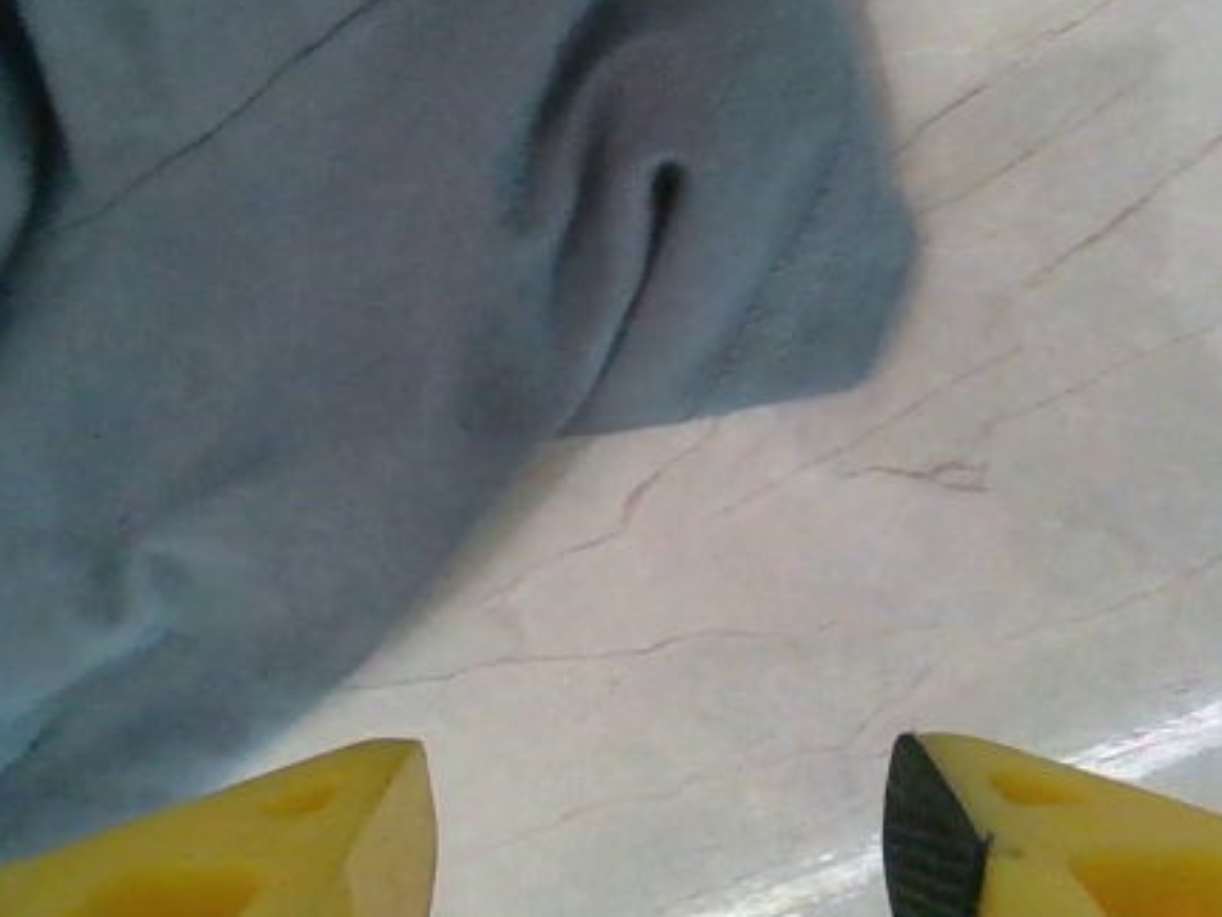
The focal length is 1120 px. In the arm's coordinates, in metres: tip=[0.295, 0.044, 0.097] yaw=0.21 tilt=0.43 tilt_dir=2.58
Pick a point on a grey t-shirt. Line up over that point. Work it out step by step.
Grey t-shirt: at (314, 200)
Going straight down, the gripper lands at: (831, 508)
Offset right in the image ≈ -0.083 m
Offset up in the image ≈ 0.048 m
Image right, in the arm's axes = (cos(yaw), sin(yaw)) = (cos(0.21), sin(0.21)) = (0.978, 0.208)
Image up, in the arm's axes = (-sin(yaw), cos(yaw)) = (-0.208, 0.978)
Move = offset right × image right + offset up × image up = -0.083 × (0.978, 0.208) + 0.048 × (-0.208, 0.978) = (-0.091, 0.030) m
Goal = tip + move = (0.295, 0.044) + (-0.091, 0.030) = (0.204, 0.074) m
Length of the move = √((-0.091)² + 0.030²) = 0.096 m
Lined up already (within 0.02 m)? 0.096 ≥ 0.02, so no
